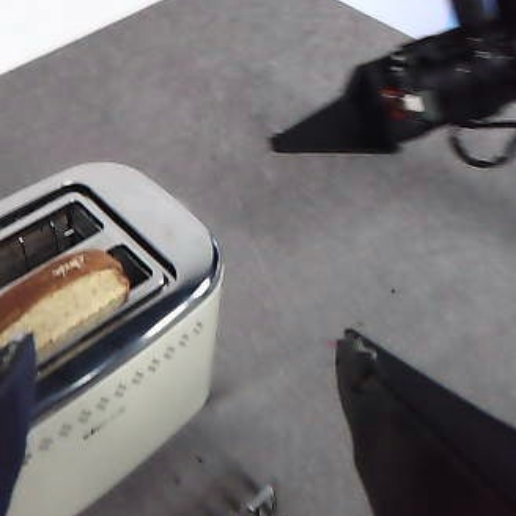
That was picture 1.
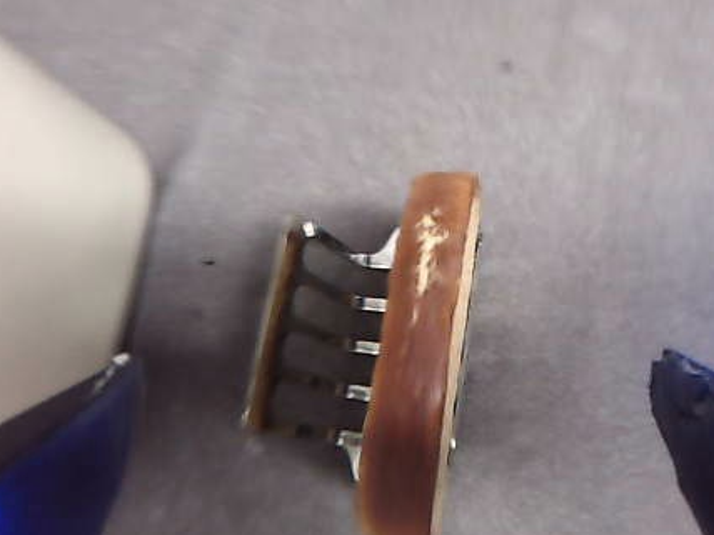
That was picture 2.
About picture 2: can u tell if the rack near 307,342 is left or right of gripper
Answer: For the rack near 307,342, it's left.
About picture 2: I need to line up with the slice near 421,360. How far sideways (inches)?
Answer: It comes to 0.2 inches to the right.
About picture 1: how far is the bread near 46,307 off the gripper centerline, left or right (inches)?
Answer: Estimate: 3.1 inches to the left.
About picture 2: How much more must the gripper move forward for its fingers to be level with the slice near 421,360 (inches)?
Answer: 1.9 inches more.
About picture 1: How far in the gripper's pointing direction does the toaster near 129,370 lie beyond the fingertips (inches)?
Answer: 10.0 inches more.
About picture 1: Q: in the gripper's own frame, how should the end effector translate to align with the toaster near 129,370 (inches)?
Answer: You'd go 1.4 inches to the left and 6.6 inches down.
